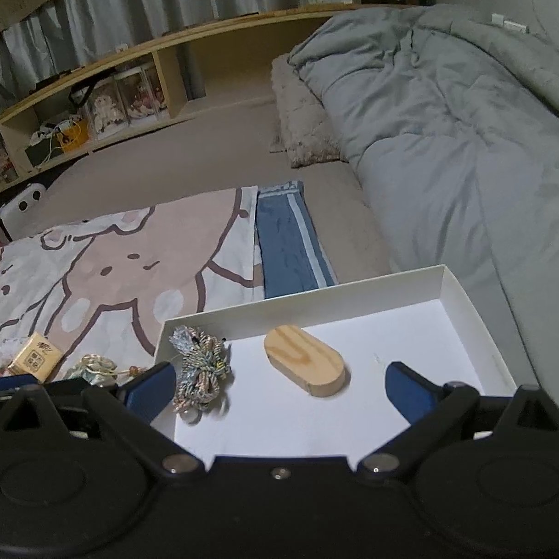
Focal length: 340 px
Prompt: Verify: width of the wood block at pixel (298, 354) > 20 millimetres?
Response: yep

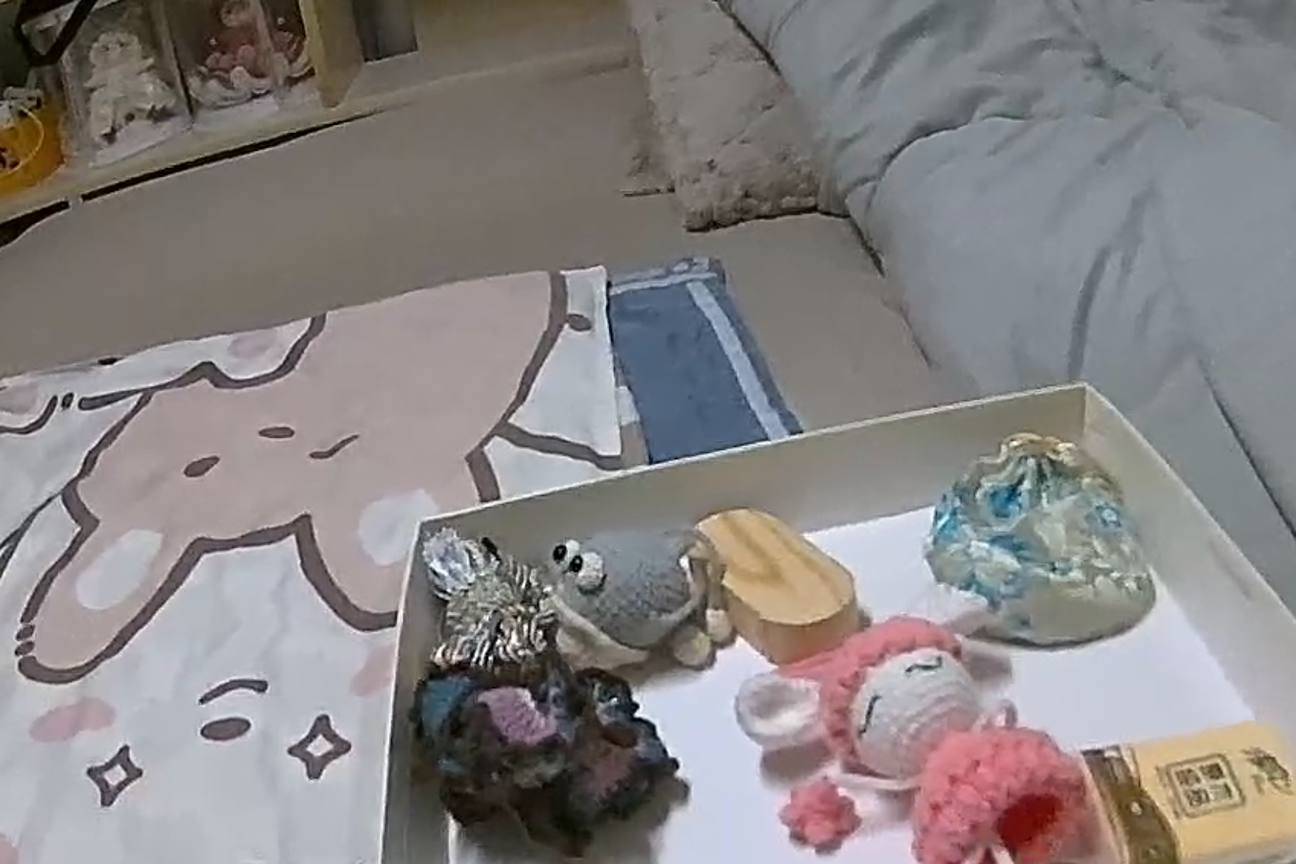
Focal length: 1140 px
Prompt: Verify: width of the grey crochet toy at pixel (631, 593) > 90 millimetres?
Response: nope

